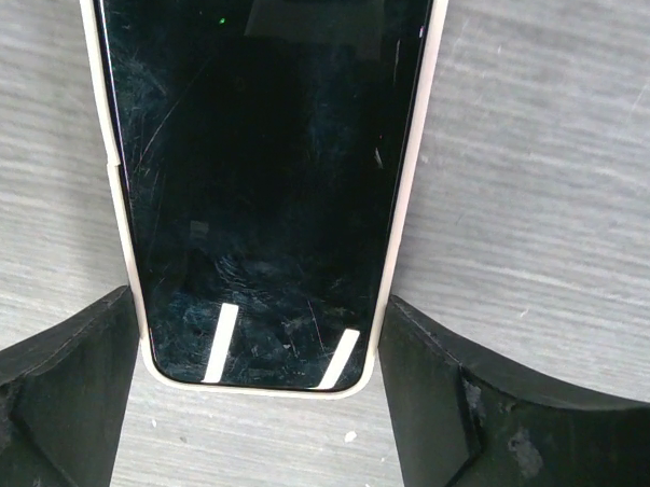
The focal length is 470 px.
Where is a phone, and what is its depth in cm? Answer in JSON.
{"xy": [263, 82], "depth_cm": 10.0}
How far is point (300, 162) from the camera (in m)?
0.109
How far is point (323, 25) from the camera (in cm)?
9.4
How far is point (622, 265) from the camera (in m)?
0.139
